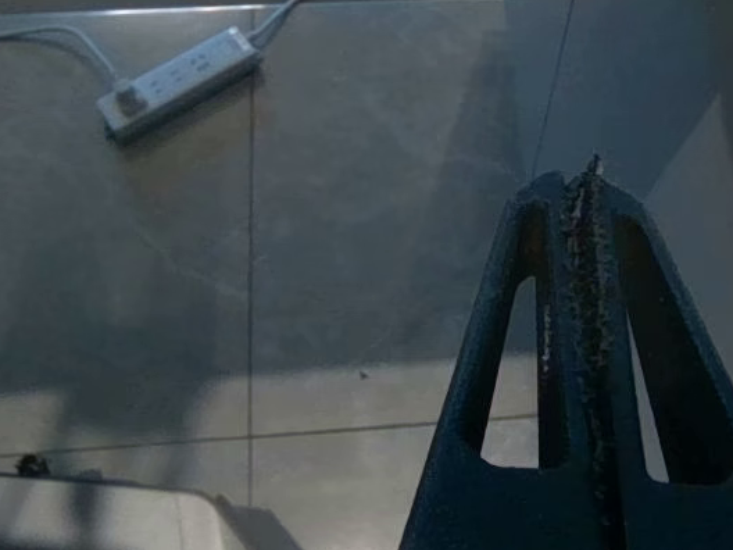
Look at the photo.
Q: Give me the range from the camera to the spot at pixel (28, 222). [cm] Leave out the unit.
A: 117.0
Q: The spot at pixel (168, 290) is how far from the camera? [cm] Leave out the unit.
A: 112.9
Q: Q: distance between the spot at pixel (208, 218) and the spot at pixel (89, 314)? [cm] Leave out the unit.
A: 18.1
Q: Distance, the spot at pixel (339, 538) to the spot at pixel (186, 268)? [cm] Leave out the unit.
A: 37.5
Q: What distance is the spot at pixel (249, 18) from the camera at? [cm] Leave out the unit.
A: 128.5
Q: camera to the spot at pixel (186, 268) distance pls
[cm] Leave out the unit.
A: 113.9
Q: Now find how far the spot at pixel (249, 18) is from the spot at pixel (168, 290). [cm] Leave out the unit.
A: 41.8
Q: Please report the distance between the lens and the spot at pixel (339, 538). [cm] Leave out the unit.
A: 102.5
